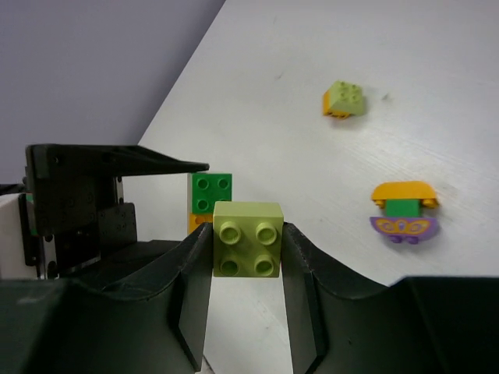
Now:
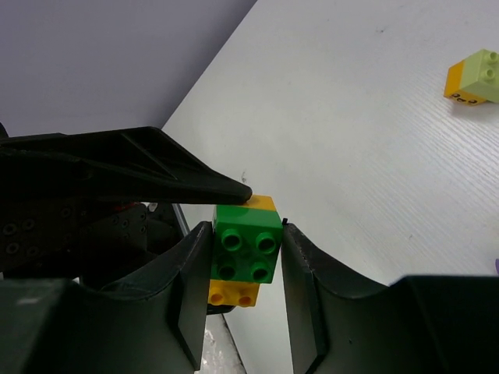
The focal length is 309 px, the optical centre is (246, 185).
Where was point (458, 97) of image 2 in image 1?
[331, 114]
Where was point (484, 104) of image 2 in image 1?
[350, 117]
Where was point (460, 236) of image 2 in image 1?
[353, 211]
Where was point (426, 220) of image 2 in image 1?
[329, 206]
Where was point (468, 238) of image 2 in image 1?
[357, 211]
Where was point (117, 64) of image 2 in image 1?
[68, 129]
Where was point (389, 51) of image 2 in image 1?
[286, 91]
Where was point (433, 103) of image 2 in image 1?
[320, 121]
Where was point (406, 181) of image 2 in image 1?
[312, 181]
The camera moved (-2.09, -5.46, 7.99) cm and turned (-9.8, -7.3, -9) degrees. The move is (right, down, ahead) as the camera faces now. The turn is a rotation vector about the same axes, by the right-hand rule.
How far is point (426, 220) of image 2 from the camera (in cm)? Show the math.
Same point in image 1: (329, 206)
Lens distortion: small
With the camera's turn undone = (329, 206) rotated by (9.8, 7.3, 9) degrees = (372, 169)
Shift in x = 372 - 426 = -54 px
Pixels from centre = 372 - 246 = 126 px
Depth = (focal length * move right - pixels from centre * move ahead) / shift = (309 * (-2.09) - 126 * 7.99) / (-54) = (-645.81 - 1006.74) / (-54) = -1652.55 / (-54) = 30.6 cm
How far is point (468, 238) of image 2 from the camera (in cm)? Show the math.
Same point in image 1: (357, 211)
Lens distortion: small
With the camera's turn undone = (357, 211) rotated by (9.8, 7.3, 9) degrees = (401, 179)
Shift in x = 401 - 468 = -67 px
Pixels from centre = 401 - 246 = 155 px
Depth = (focal length * move right - pixels from centre * move ahead) / shift = (309 * (-2.09) - 155 * 7.99) / (-67) = (-645.81 - 1238.45) / (-67) = -1884.26 / (-67) = 28.1 cm
